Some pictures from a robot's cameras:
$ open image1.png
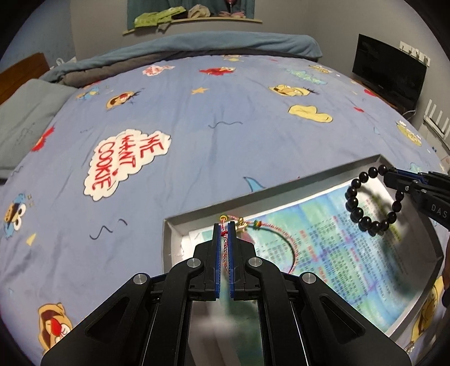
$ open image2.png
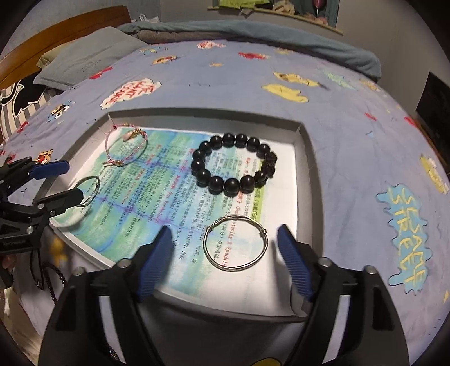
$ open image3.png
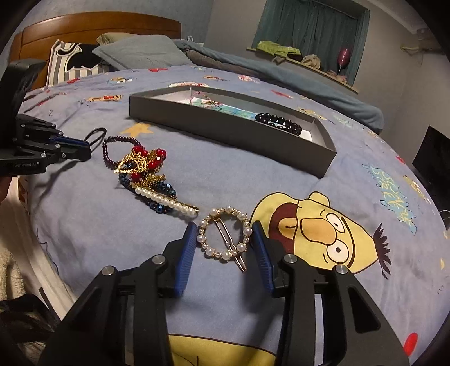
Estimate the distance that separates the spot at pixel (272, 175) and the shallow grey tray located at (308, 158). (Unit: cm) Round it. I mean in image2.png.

about 4cm

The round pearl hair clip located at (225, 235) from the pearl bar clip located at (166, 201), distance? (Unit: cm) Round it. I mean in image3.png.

about 5cm

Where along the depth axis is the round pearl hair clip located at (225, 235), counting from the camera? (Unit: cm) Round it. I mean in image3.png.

about 12cm

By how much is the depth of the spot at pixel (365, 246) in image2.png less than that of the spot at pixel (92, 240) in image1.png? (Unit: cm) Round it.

3cm

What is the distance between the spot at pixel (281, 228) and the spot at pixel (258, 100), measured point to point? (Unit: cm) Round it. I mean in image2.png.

about 25cm

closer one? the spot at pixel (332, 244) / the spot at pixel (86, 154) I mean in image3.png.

the spot at pixel (332, 244)

